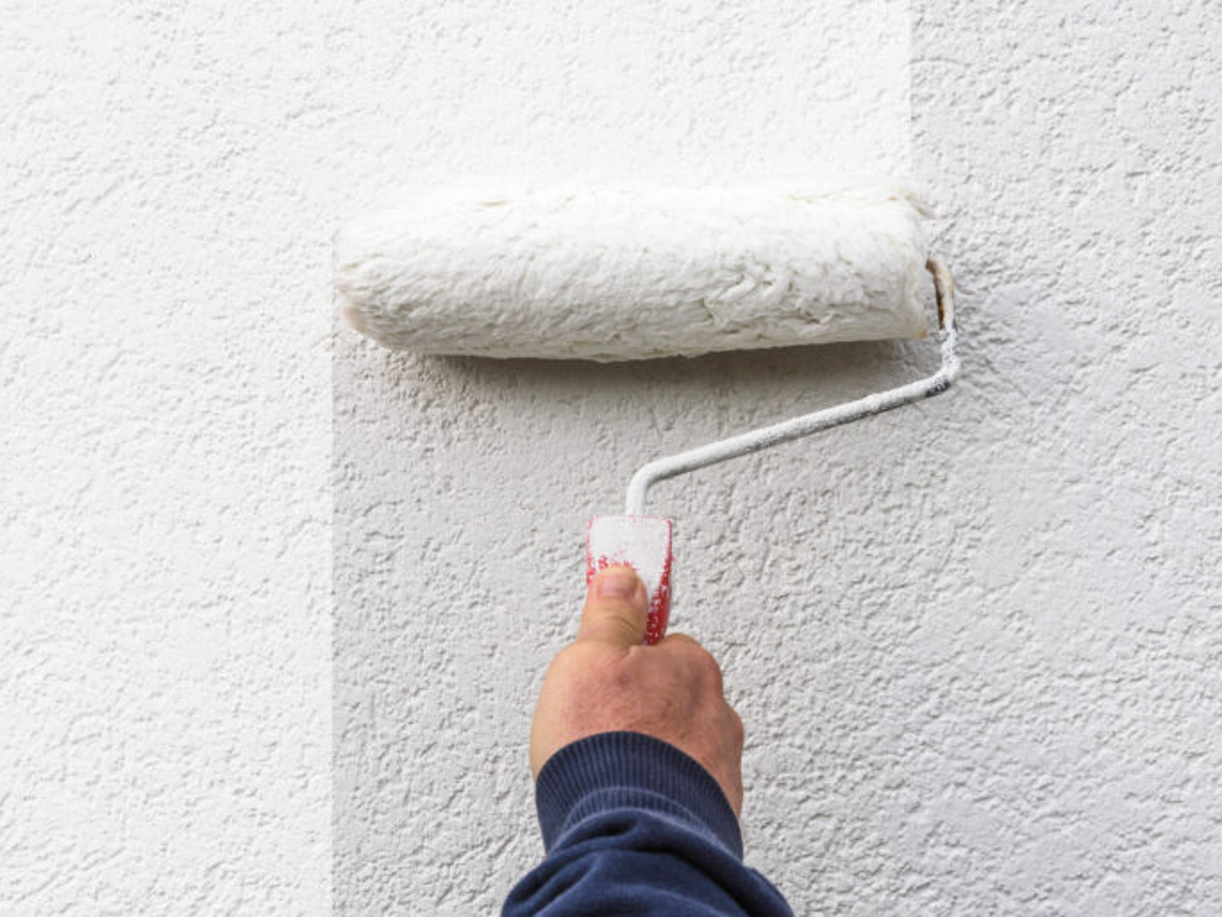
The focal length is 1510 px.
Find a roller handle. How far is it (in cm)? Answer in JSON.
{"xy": [635, 555], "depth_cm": 61.3}
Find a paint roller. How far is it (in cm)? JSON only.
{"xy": [651, 297], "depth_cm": 62.6}
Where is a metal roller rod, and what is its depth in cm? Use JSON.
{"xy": [813, 419], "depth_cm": 64.3}
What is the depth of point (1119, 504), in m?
0.666
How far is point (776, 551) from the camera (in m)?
0.672
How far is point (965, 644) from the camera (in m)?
0.664
